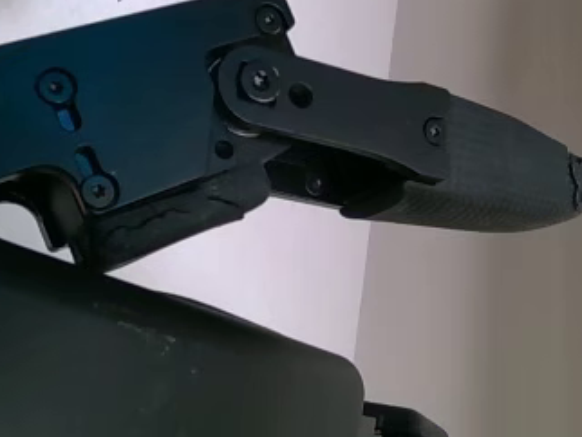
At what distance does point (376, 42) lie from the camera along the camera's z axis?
82.6 cm

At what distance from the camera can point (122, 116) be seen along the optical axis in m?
0.084

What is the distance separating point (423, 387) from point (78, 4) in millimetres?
578

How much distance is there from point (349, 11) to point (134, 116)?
667 mm

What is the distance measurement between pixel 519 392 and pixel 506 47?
0.403m

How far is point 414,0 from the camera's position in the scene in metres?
0.917

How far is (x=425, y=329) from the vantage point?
2.527ft

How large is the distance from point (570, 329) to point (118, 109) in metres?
0.700

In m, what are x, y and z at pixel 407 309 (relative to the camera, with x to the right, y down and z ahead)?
(0.128, 0.100, 0.785)

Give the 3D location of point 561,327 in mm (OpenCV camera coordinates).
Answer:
(271, 109, 709)

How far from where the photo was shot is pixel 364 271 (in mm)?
815

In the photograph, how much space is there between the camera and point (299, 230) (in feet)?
1.959

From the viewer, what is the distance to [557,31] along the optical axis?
32.28 inches

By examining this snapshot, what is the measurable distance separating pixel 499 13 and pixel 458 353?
418mm

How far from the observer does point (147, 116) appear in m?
0.086

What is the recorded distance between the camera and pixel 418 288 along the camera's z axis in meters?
0.786

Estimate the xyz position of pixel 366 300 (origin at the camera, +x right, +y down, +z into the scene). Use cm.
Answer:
(8.5, 9.2, 80.9)

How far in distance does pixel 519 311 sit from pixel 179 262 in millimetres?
454
